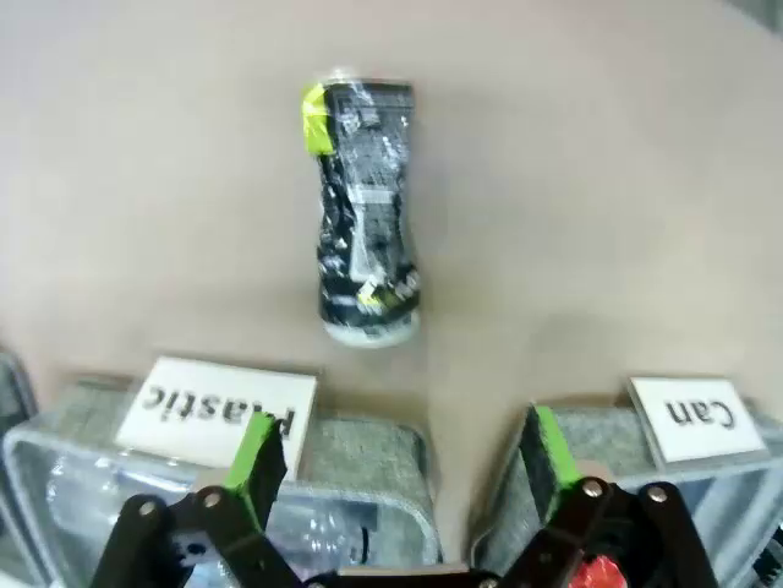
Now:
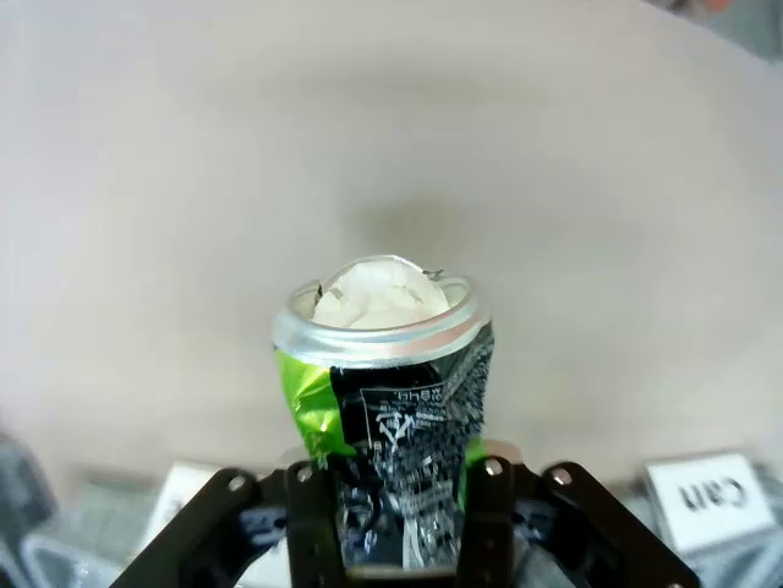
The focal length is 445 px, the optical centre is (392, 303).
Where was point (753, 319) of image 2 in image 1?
[730, 235]
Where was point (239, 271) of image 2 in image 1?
[234, 156]
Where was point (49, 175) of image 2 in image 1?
[66, 81]
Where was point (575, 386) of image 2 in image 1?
[554, 281]
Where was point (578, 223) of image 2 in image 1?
[549, 119]
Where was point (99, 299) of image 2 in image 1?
[102, 192]
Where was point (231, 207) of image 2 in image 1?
[232, 99]
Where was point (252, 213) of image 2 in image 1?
[250, 103]
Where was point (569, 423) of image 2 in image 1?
[549, 321]
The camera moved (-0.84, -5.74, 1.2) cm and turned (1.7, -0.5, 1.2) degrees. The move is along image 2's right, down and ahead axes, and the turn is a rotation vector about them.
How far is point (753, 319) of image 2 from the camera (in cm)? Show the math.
Same point in image 1: (730, 235)
Lens distortion: too large to triangulate
Depth by eye ≈ 23.9 cm
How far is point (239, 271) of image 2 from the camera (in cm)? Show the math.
Same point in image 1: (234, 156)
Lens distortion: too large to triangulate
Depth by eye ≈ 22.3 cm
